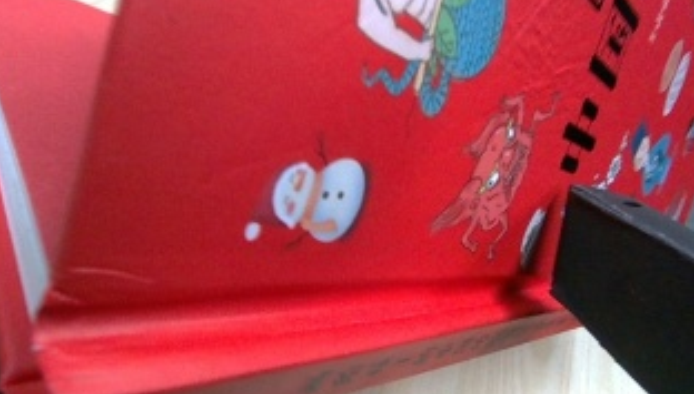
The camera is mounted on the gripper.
nearest pick (the spot at pixel (414,386), the spot at pixel (474,67))	the spot at pixel (474,67)
depth of the spot at pixel (519,185)	105mm
camera-to-spot at pixel (570,263) distance	107mm
the spot at pixel (570,5) camera range	112mm
the spot at pixel (637,277) distance from viewpoint	89mm
the spot at pixel (394,339) depth from viewpoint	77mm
Euclidean the spot at pixel (519,185)–the spot at pixel (637,277)	27mm
